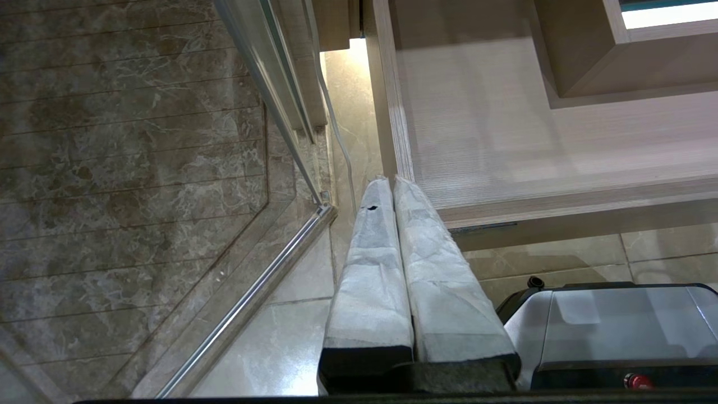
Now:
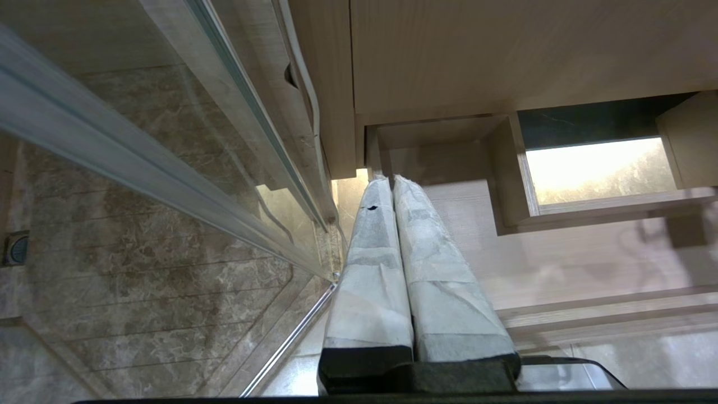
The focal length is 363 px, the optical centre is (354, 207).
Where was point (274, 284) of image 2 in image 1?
[244, 210]
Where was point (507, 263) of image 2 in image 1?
[566, 145]
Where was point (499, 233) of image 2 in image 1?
[552, 104]
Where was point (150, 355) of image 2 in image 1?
[79, 302]
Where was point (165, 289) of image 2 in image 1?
[103, 219]
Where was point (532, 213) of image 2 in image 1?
[618, 39]
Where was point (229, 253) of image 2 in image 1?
[187, 173]
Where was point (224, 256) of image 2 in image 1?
[181, 177]
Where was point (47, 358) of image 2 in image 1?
out of view
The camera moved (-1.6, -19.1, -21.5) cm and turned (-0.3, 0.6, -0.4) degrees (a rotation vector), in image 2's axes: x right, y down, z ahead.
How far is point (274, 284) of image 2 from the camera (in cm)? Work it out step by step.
Same point in image 1: (244, 210)
Lens distortion: small
With the camera's turn undone = (244, 210) rotated by (0.3, -0.6, 0.4) degrees = (240, 207)
Disparity in y = 207 - 284 = -77 px
Pixels from centre = 207 - 207 = 0 px
Depth = (focal length * move down - pixels from centre * move ahead) / disparity = (363 * (-19.1) - 0 * (-21.5)) / (-77) = (-6933.3 - 0) / (-77) = -6933.3 / (-77) = 90.0 cm
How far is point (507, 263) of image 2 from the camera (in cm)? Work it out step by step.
Same point in image 1: (566, 145)
Lens distortion: small
With the camera's turn undone = (566, 145) rotated by (0.3, -0.6, 0.4) degrees = (562, 145)
Disparity in y = 145 - 263 = -118 px
Pixels from centre = 145 - 207 = -62 px
Depth = (focal length * move down - pixels from centre * move ahead) / disparity = (363 * (-19.1) - (-62) * (-21.5)) / (-118) = (-6933.3 - 1333) / (-118) = -8266.3 / (-118) = 70.1 cm
